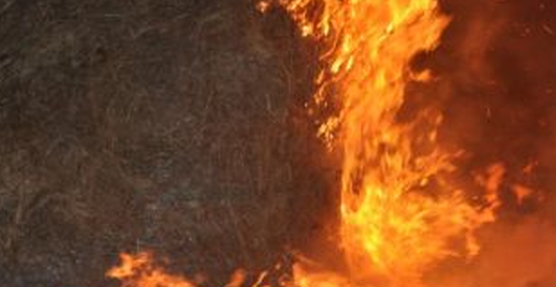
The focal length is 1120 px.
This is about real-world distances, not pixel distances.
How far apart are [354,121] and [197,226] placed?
2.86ft

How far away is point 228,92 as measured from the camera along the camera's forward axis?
481cm

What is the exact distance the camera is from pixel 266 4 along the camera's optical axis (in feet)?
16.2

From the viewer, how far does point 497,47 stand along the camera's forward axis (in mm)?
6338

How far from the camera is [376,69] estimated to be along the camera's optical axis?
16.7 ft

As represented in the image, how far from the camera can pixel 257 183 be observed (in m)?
4.85

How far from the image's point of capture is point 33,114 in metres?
4.80

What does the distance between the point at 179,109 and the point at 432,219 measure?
56.1 inches

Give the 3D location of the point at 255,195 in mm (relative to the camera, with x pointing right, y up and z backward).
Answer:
(-98, -226, -4847)

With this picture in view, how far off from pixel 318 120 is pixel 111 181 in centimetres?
95

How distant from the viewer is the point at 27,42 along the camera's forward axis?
16.0 feet

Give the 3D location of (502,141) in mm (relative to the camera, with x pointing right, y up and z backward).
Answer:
(1243, 11, -6291)

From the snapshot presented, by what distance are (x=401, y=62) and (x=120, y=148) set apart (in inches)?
54.4

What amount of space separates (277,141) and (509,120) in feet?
6.60

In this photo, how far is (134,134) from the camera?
4.76m

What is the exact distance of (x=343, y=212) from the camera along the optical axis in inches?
199

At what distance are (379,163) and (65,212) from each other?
4.86 feet

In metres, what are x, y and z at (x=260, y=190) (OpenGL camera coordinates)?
(-0.08, -0.20, -4.85)
